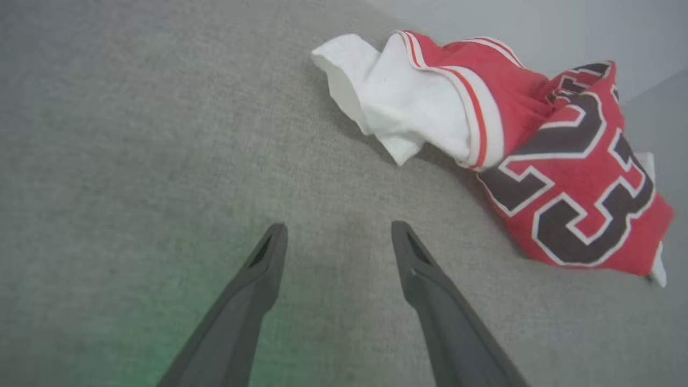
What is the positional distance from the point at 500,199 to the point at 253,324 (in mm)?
143

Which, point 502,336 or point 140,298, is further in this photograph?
point 502,336

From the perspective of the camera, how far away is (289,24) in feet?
0.658

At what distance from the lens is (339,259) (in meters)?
0.123

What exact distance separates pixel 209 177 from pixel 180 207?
18mm

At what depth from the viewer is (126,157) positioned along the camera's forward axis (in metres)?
0.113

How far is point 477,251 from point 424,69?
0.108 metres

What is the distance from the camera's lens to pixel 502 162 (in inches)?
5.43

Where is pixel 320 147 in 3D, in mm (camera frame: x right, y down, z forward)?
(-12, -21, 150)

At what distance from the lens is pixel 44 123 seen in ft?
0.355

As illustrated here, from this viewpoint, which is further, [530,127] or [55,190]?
[530,127]

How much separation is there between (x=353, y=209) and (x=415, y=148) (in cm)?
5.1

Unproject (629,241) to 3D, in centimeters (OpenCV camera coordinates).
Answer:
(14.3, 2.9, 12.4)

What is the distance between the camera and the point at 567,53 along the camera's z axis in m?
0.436

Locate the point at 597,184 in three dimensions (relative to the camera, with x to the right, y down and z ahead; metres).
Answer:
(0.124, 0.000, 0.123)

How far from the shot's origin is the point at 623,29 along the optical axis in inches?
15.34

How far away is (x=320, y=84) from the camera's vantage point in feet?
0.573

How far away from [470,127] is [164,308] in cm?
15.6

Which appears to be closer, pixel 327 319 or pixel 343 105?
pixel 327 319

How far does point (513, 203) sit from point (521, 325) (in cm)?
6.7

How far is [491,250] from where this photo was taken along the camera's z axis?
15.7 centimetres
